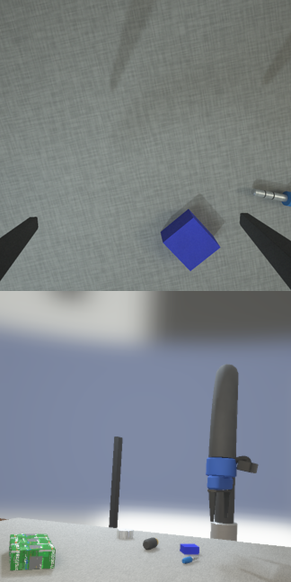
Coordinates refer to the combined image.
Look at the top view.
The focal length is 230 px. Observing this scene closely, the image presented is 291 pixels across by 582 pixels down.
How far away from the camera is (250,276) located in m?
0.222

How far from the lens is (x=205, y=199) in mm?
206

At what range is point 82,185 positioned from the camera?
0.197 metres

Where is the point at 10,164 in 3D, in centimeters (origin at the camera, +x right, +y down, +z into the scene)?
(-11.3, 1.6, 19.1)

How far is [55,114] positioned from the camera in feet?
0.611

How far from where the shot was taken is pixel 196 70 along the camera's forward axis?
0.187 m

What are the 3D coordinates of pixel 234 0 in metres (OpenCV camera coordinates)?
(0.068, -0.111, 0.180)

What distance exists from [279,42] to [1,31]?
0.216m

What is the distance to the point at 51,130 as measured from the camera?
188 millimetres

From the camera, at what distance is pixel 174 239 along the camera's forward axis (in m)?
0.193

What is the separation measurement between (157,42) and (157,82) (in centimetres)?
3.0

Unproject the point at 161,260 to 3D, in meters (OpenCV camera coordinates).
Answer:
(0.015, 0.105, 0.214)

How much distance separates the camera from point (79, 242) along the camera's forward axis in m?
0.206

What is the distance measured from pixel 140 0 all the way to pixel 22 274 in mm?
253

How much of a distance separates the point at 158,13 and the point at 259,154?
5.58 inches

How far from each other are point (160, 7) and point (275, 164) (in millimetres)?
160

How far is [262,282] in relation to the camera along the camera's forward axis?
224 mm

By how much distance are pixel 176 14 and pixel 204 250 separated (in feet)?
0.623
